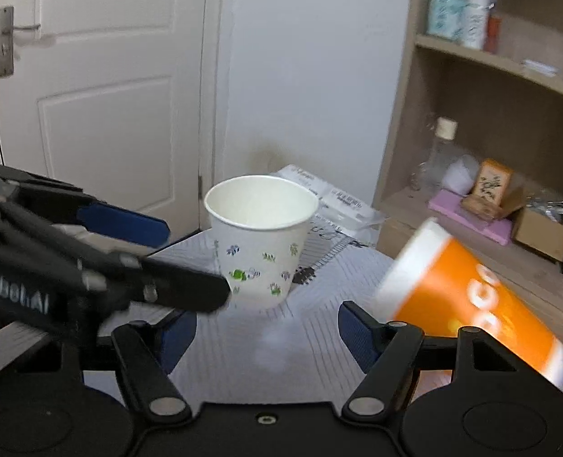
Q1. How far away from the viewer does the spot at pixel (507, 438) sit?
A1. 4.0 cm

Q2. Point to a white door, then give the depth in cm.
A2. (89, 69), 80.5 cm

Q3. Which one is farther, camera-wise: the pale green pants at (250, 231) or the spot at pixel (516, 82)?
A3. No pale green pants visible

